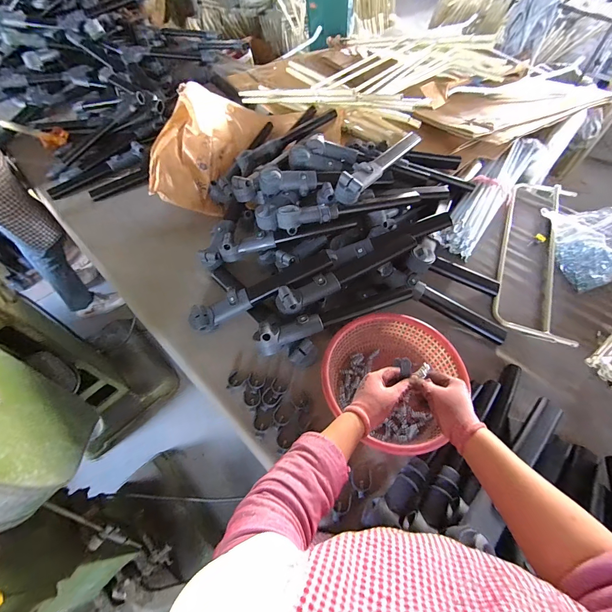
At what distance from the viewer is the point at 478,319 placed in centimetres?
82.2

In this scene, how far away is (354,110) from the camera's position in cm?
114.3

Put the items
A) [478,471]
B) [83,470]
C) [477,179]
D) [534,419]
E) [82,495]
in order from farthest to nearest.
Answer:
[83,470] → [477,179] → [82,495] → [534,419] → [478,471]

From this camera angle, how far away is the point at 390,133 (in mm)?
1083

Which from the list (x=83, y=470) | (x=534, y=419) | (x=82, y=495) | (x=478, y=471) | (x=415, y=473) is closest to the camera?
(x=478, y=471)

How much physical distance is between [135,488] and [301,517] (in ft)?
3.542

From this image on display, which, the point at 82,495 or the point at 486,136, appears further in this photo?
the point at 486,136

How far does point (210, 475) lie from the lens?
4.176 feet

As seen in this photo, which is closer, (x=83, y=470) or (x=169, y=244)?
(x=169, y=244)

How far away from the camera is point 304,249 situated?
887mm

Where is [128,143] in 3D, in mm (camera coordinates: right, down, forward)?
(-693, -634, 1223)

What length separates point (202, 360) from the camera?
77.7cm

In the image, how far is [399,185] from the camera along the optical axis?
3.158ft

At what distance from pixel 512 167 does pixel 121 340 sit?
71.15 inches

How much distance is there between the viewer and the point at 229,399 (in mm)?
719

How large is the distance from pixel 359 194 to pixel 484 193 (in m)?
0.497

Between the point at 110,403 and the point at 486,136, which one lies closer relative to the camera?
the point at 486,136

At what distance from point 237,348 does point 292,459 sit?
0.411 metres

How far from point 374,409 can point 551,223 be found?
94.6 cm

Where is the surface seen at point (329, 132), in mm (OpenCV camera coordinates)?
(84, -624, 1127)

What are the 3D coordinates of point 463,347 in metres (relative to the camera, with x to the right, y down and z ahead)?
(0.410, 0.108, 0.814)

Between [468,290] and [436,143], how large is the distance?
24.88 inches

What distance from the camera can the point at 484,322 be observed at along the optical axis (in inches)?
32.24
